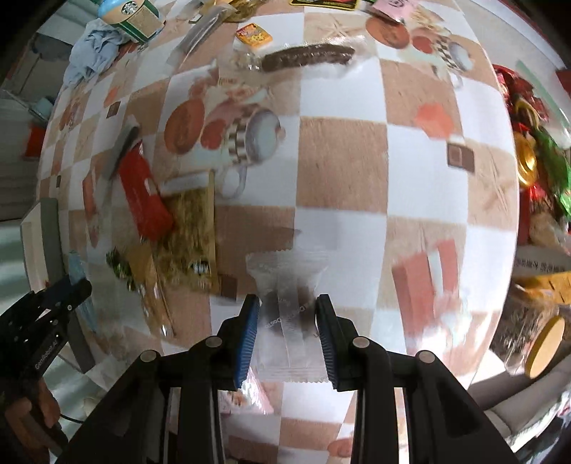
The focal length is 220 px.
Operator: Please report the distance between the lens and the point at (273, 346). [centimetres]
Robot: 12.3 cm, roughly.
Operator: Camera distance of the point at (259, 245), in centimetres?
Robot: Around 14.9 cm.
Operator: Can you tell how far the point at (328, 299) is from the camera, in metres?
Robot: Roughly 0.108 m from the viewpoint.
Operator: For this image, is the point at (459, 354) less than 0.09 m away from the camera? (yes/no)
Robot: No.
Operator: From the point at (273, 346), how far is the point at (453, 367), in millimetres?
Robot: Estimated: 171 mm.
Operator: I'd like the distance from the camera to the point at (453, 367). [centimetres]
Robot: Maybe 13.5 cm.
